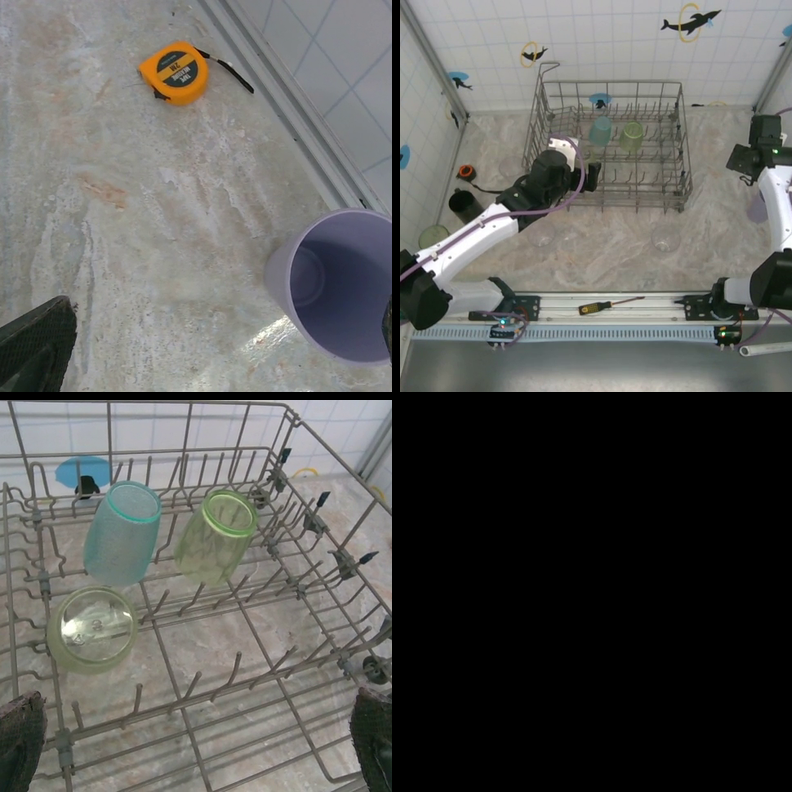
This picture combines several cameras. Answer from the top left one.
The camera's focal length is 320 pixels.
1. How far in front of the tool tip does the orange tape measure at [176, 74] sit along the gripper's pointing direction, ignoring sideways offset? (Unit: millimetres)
Looks like 266 millimetres.
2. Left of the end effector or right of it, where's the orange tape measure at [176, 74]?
Hmm, left.
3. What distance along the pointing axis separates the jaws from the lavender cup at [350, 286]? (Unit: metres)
Roughly 0.134 metres ahead of the tips.
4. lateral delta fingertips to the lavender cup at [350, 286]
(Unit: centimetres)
It's 10.1 centimetres right.
